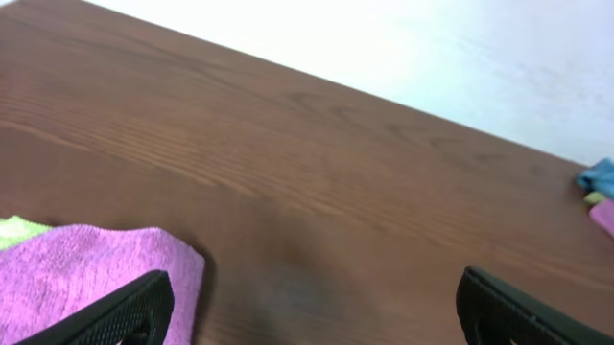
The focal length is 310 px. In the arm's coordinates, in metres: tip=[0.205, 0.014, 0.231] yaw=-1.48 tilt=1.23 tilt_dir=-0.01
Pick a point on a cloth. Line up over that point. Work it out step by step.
Cloth: at (67, 267)
Spot straight below the gripper: below the image
Offset right in the image ≈ -0.135 m
Offset up in the image ≈ 0.062 m
Image right, in the arm's axes = (cos(yaw), sin(yaw)) = (cos(-1.48), sin(-1.48)) = (0.091, -0.996)
Image up, in the arm's axes = (-sin(yaw), cos(yaw)) = (0.996, 0.091)
Move = offset right * image right + offset up * image up = -0.135 * (0.091, -0.996) + 0.062 * (0.996, 0.091) = (0.049, 0.140) m
Goal = tip + move = (0.205, 0.014) + (0.049, 0.140) = (0.254, 0.154) m
Length of the move = sqrt(0.049^2 + 0.140^2) = 0.148 m
Lined up before moving (within 0.02 m)? 0.148 >= 0.02, so no
